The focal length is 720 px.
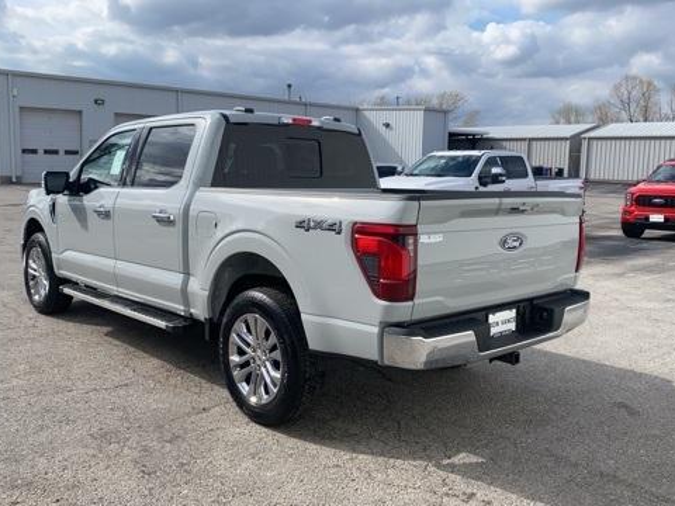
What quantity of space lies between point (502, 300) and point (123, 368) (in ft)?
9.94

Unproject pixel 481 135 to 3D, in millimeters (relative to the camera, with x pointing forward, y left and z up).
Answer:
(53937, -10876, 8856)

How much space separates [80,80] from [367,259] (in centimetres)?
3072

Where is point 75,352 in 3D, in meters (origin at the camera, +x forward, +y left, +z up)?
(6.05, 2.20, -0.83)

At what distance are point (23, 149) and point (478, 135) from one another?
33.8 meters

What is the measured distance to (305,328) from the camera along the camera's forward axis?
415cm

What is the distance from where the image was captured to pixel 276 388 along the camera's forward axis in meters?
4.37

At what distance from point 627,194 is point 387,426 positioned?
513 inches

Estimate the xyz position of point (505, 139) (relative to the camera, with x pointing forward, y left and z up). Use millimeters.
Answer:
(52856, -12429, 8370)

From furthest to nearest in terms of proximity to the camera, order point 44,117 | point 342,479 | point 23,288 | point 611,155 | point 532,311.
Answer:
point 611,155, point 44,117, point 23,288, point 532,311, point 342,479

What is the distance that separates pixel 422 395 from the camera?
5.15 meters

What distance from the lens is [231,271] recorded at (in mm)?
4747

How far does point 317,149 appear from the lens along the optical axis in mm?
5897

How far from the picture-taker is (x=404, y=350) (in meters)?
3.78

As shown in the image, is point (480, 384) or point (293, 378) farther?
point (480, 384)

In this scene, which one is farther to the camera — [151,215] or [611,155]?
[611,155]

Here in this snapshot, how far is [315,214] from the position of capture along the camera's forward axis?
160 inches

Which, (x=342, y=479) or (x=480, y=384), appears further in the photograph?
(x=480, y=384)

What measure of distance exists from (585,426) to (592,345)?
2172 mm

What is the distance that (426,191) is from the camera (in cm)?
428

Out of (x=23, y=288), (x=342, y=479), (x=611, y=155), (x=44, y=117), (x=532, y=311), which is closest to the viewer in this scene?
(x=342, y=479)

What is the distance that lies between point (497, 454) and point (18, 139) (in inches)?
1168

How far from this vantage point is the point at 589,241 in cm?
1558
